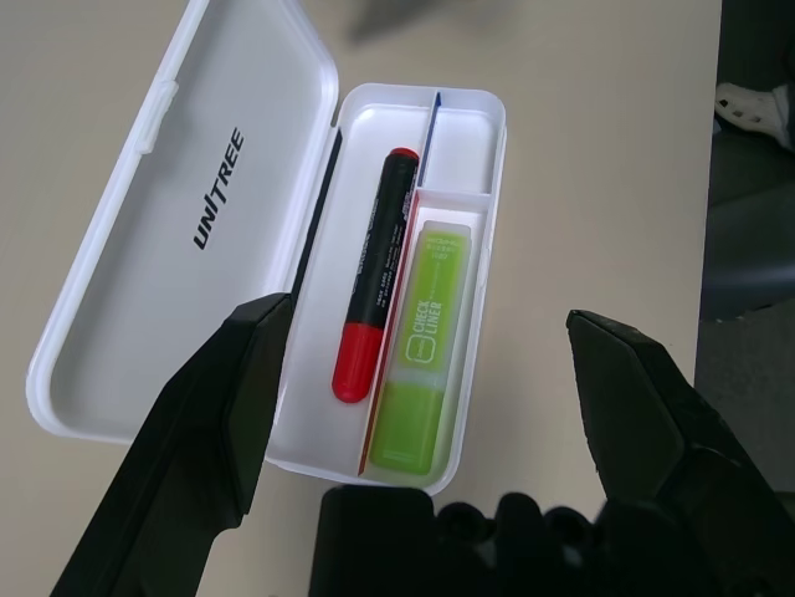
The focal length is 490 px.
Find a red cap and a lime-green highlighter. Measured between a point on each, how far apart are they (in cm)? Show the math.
Red cap: pixel (360, 347), depth: about 21.3 cm
Lime-green highlighter: pixel (413, 394), depth: about 20.5 cm
Difference in the image plane: about 2.9 cm
Depth difference = 21.3 - 20.5 = 0.8 cm
Total distance = sqrt(difference in the image plane^2 + depth difference^2) = sqrt(2.9^2 + 0.8^2) = 3.0 cm
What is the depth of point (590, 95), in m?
0.260
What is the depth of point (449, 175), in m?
0.251
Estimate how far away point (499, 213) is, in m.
0.243
